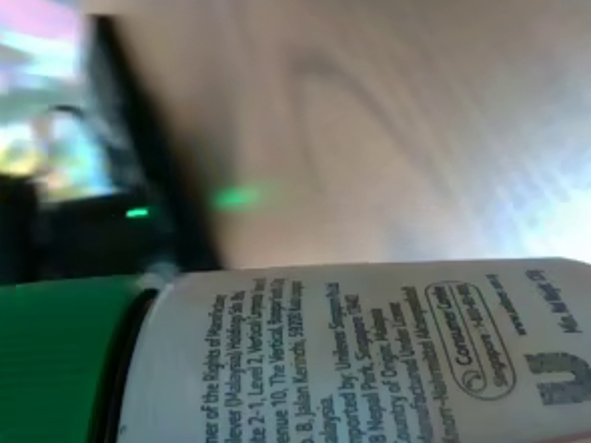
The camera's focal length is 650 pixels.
> How far away from the viewer does the surface at (x=395, y=51) sit?
(A) 266 millimetres (B) 142 millimetres (C) 76 millimetres (D) 41 millimetres
(A) 266 millimetres
> Between the surface at (x=311, y=199) and the jar at (x=425, y=401), how far is it?
(A) 499 millimetres (B) 275 millimetres (C) 152 millimetres
(B) 275 millimetres
> Who's farther from the camera here, the surface at (x=37, y=95) or the jar at (x=425, y=401)?
(A) the jar at (x=425, y=401) (B) the surface at (x=37, y=95)
(B) the surface at (x=37, y=95)
> Who's closer to the camera, the surface at (x=325, y=389) or the surface at (x=109, y=205)?
(A) the surface at (x=325, y=389) (B) the surface at (x=109, y=205)
(A) the surface at (x=325, y=389)
> How far away does the surface at (x=377, y=41) sit from the point where this was shot?
(A) 1072 millimetres (B) 543 millimetres (C) 275 millimetres
(C) 275 millimetres
> What's the camera's distance to the surface at (x=311, y=199)?
(A) 669 millimetres (B) 1329 millimetres (C) 337 millimetres
(C) 337 millimetres
